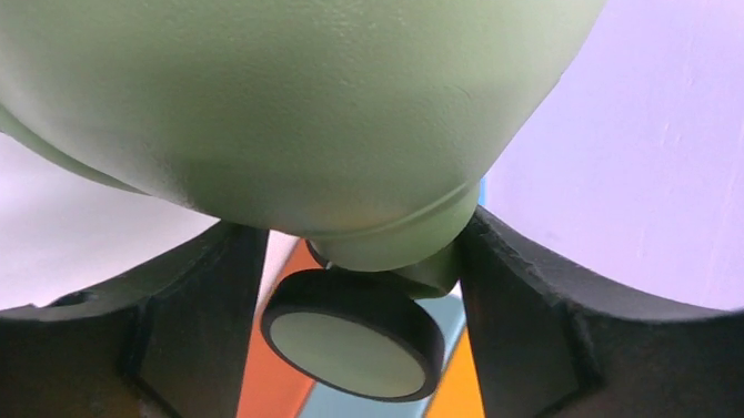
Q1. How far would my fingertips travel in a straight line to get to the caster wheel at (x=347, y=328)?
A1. 4.1 centimeters

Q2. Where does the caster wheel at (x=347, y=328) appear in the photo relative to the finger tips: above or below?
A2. below

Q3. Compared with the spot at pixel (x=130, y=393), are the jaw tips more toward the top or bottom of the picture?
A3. top

